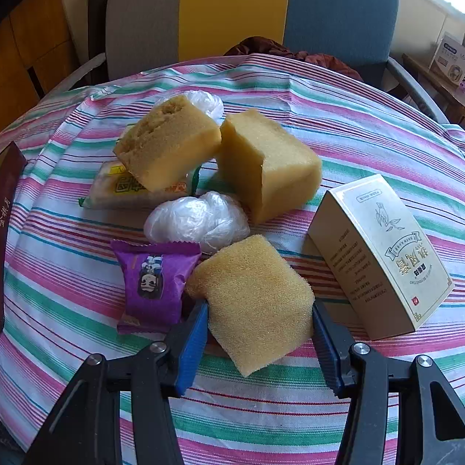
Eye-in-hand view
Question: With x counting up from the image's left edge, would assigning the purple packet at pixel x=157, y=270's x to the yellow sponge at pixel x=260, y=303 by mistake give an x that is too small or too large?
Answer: too small

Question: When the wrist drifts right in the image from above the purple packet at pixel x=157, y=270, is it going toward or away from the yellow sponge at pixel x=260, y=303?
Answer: toward

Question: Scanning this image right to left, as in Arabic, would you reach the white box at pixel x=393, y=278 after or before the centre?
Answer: before

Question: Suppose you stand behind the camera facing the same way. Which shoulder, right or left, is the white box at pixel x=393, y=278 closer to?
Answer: right

